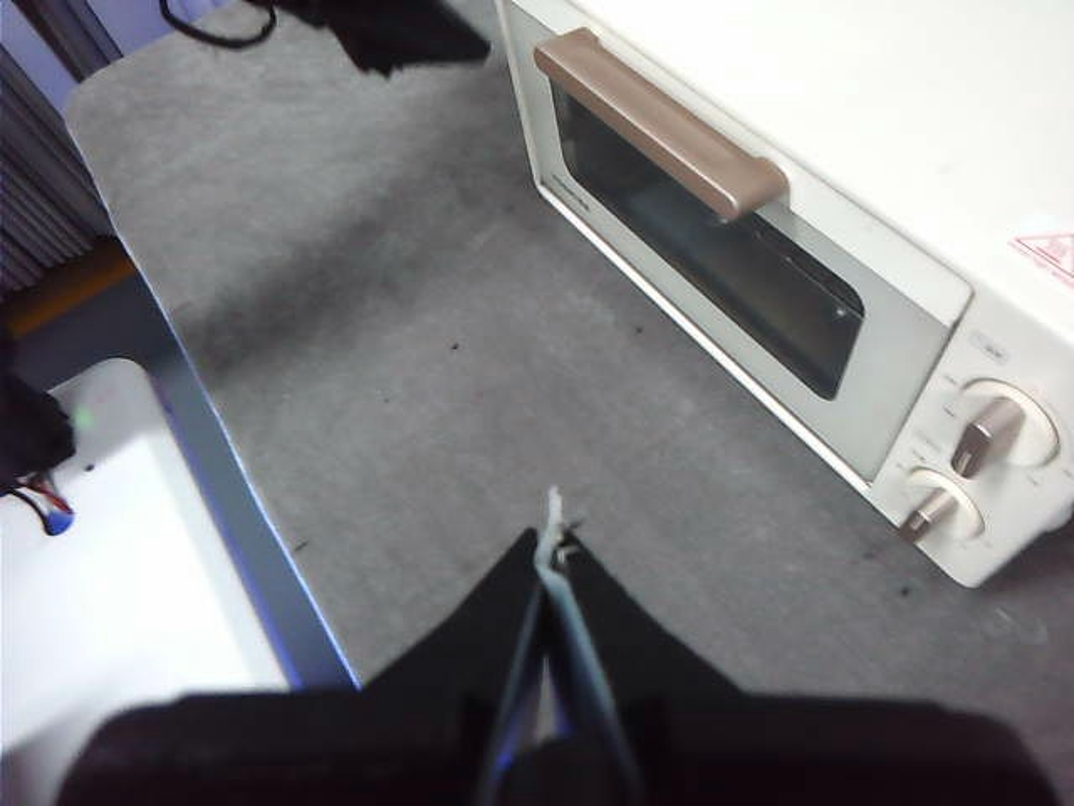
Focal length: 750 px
object width the beige handle @ (735, 183) (cm): 2.4
